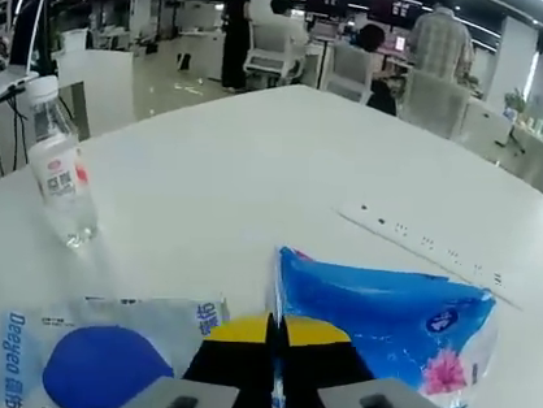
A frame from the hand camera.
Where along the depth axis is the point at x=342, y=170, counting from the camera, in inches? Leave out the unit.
17.8

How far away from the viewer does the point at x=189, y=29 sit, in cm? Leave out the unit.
438.4

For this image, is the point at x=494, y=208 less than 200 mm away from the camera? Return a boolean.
False

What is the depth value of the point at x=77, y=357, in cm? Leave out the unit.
14.5

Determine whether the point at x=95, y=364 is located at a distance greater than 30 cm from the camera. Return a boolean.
False

